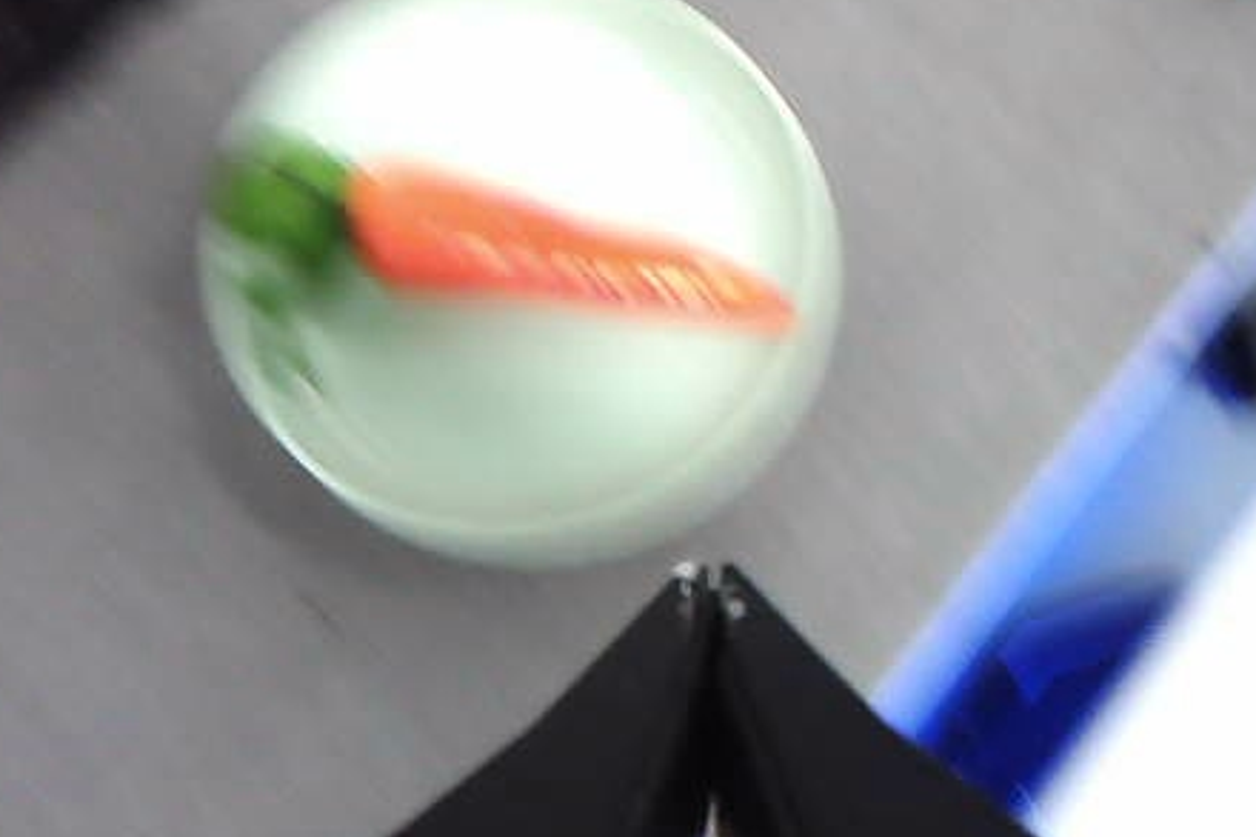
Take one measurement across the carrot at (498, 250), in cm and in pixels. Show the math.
Real size: about 14.8 cm
Edge pixels: (346, 207), (780, 331)
Size in the image = sqrt((780 - 346)^2 + (331 - 207)^2) = 451 px
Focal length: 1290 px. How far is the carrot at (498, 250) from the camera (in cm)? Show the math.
Depth = focal length * real size / size in the image = 1290 * 14.8 / 451 = 42.3 cm
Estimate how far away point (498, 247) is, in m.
0.41
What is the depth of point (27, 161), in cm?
46.6
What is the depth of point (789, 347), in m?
0.43
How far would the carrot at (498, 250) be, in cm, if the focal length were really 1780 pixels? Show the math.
Depth = focal length * real size / size in the image = 1780 * 14.8 / 451 = 58.4 cm
